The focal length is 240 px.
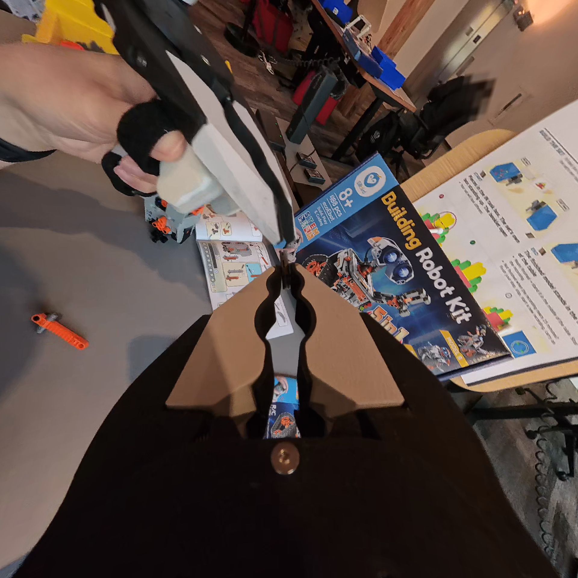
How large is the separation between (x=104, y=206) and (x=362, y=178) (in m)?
0.381

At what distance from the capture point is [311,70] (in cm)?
243.6

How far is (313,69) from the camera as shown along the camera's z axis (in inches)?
95.17

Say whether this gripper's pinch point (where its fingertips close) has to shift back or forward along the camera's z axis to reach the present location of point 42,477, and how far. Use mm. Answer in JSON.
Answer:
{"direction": "forward", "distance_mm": 58}

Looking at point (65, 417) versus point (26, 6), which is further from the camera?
point (26, 6)

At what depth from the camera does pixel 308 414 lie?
0.351m

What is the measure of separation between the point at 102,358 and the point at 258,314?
0.882ft

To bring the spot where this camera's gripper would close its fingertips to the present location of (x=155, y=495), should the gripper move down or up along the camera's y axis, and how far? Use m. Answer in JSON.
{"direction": "down", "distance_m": 0.051}

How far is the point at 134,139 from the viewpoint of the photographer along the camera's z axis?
128 millimetres

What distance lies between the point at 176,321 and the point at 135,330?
4.8cm

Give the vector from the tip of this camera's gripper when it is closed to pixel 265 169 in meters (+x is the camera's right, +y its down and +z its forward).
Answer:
(-0.014, -0.064, 0.002)

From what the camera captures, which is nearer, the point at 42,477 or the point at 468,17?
the point at 42,477

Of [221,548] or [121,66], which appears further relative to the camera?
[121,66]

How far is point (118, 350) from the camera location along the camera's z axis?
0.280m

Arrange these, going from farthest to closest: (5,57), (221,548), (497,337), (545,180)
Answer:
(545,180), (497,337), (5,57), (221,548)

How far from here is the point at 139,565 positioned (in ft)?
0.124

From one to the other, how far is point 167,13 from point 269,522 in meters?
0.217

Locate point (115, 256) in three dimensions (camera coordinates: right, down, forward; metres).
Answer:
(-0.232, -0.043, 0.324)

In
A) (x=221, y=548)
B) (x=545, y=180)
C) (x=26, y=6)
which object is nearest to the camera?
(x=221, y=548)

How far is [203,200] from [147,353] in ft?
0.762

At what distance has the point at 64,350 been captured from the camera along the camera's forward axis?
25.6 centimetres

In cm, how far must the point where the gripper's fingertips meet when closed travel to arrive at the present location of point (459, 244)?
34.0

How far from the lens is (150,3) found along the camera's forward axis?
11.7 cm

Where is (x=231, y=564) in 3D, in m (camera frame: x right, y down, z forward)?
(-0.009, 0.043, 0.038)

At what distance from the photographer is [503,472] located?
1633mm

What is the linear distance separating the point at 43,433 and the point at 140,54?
1.012 feet

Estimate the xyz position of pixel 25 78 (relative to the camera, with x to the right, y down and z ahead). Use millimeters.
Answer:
(-145, -116, 133)
